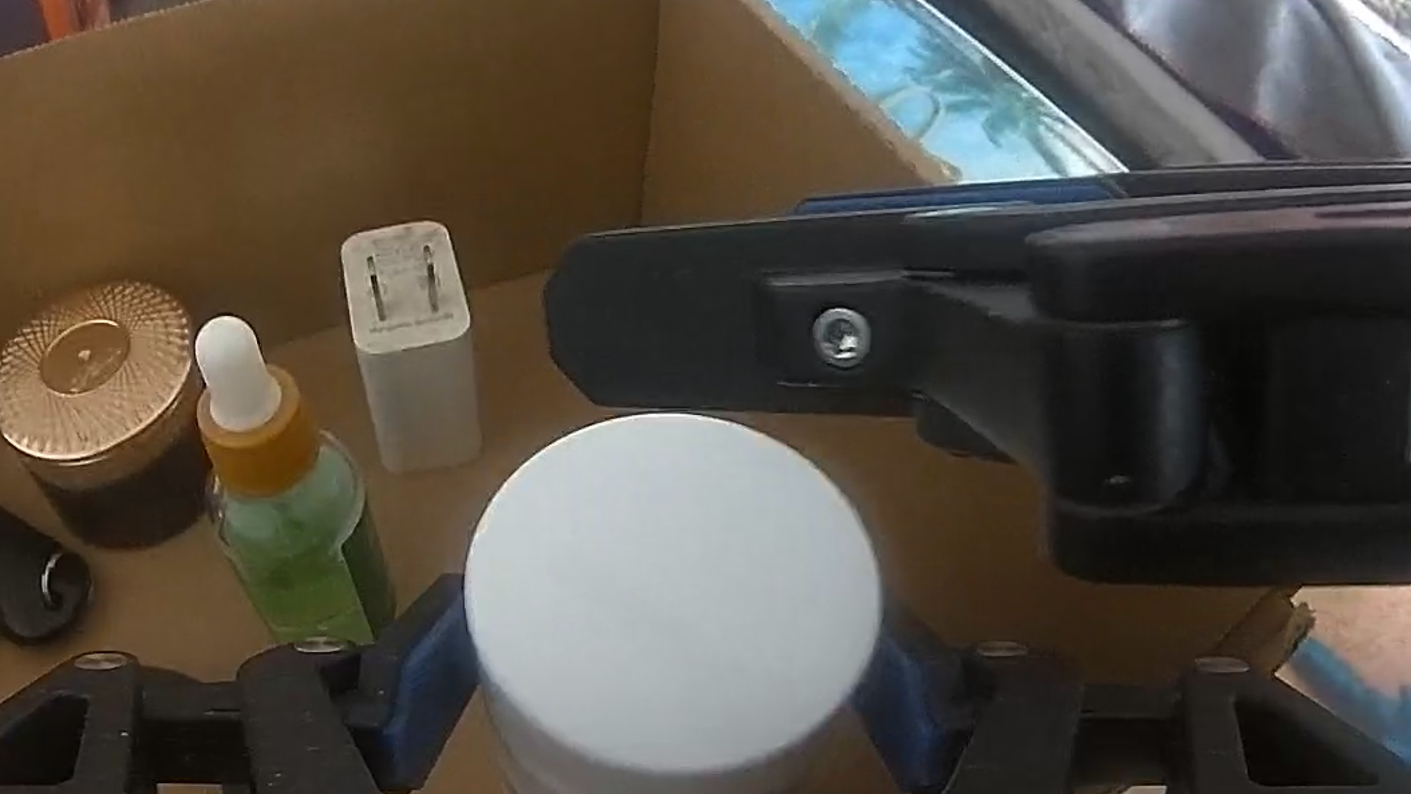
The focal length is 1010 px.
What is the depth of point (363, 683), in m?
0.097
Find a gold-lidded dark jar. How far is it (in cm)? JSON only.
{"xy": [89, 367], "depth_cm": 20.7}
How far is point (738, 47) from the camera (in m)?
0.218
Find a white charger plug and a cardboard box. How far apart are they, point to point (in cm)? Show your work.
White charger plug: pixel (411, 354), depth: about 21.7 cm
Cardboard box: pixel (125, 127), depth: about 20.6 cm
Offset across the image: about 8.8 cm
Depth offset = 21.7 - 20.6 = 1.1 cm
Total distance = sqrt(offset across the image^2 + depth offset^2) = sqrt(8.8^2 + 1.1^2) = 8.9 cm
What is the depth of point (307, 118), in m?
0.229
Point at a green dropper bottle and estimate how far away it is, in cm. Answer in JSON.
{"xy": [281, 514], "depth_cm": 17.1}
